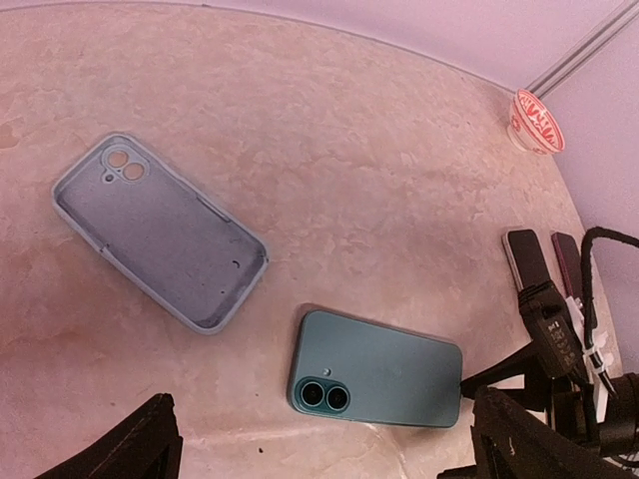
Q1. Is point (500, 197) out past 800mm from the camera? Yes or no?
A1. no

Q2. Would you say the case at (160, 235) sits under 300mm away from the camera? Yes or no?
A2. yes

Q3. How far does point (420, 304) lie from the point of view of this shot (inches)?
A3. 11.2in.

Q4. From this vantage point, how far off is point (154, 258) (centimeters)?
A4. That's 21.0cm.

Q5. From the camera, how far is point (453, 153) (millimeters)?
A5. Somewhere near 391mm.

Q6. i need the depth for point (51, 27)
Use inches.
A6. Around 9.3in.

